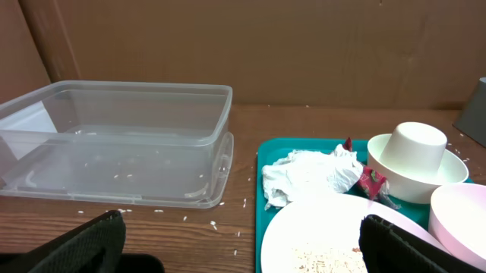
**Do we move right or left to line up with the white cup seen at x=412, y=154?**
Right.

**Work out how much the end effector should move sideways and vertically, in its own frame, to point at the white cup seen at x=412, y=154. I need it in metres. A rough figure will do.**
Right 0.21 metres, then down 0.08 metres.

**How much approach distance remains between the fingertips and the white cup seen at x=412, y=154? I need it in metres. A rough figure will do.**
Roughly 0.20 metres.

